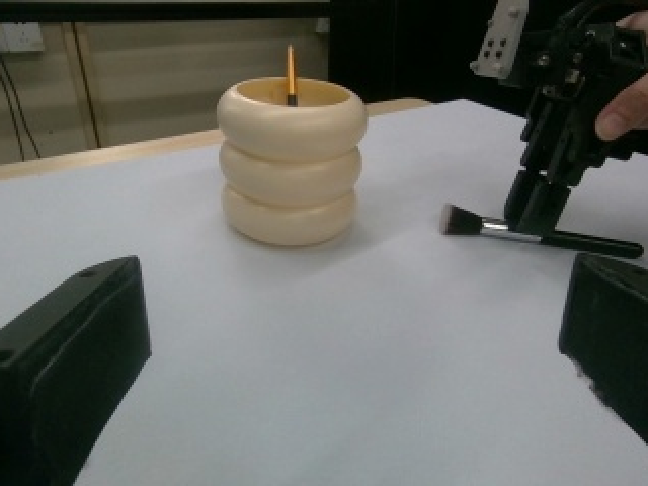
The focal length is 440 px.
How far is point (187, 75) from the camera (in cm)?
152.6
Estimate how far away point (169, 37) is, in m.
1.428
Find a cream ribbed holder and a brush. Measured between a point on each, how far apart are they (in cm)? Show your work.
Cream ribbed holder: at (290, 152), depth ~ 27.0 cm
Brush: at (460, 221), depth ~ 33.8 cm
Gap in the image plane ~ 13.4 cm
Depth gap = 33.8 - 27.0 = 6.8 cm
Straight-line distance = sqrt(gap in the image plane**2 + depth gap**2) = sqrt(13.4**2 + 6.8**2) = 15.0 cm
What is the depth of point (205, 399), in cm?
20.4
